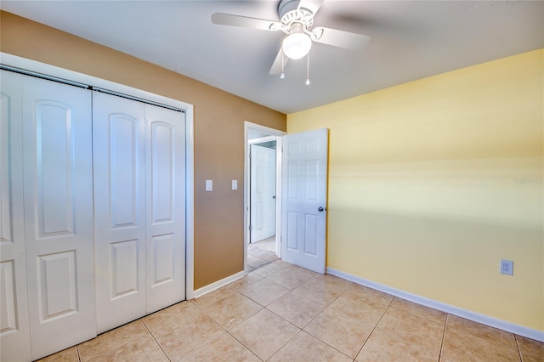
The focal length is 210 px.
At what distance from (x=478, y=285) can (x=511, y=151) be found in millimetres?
1230

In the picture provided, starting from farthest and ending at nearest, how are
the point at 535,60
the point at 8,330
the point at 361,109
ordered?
the point at 361,109 → the point at 535,60 → the point at 8,330

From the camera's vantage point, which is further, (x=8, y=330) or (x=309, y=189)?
(x=309, y=189)

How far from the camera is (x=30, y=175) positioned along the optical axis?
4.68 feet

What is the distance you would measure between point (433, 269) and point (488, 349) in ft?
2.14

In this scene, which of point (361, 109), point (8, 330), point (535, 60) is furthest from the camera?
point (361, 109)

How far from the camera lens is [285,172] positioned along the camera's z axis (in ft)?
10.7

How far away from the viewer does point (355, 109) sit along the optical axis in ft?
8.61

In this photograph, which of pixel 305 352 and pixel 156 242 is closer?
pixel 305 352

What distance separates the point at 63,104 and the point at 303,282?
9.51ft

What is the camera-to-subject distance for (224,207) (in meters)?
2.52

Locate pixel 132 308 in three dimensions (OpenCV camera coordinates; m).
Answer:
(-1.27, 1.15, 1.87)

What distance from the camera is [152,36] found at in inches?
61.4

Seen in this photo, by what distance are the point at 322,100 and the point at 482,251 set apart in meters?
2.29

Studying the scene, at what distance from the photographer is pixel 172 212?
2.12m

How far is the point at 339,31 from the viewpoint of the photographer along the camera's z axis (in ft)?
3.83

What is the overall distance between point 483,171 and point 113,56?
3365 millimetres

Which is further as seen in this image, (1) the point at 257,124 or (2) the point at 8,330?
(1) the point at 257,124

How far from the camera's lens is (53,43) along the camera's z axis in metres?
1.48

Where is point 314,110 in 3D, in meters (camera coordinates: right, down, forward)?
(0.62, -1.03, 3.03)

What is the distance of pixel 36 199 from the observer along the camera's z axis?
4.79 ft

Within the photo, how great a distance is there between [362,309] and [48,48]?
3408 mm

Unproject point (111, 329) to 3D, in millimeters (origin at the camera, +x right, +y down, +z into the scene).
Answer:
(-1377, 1275, 1772)
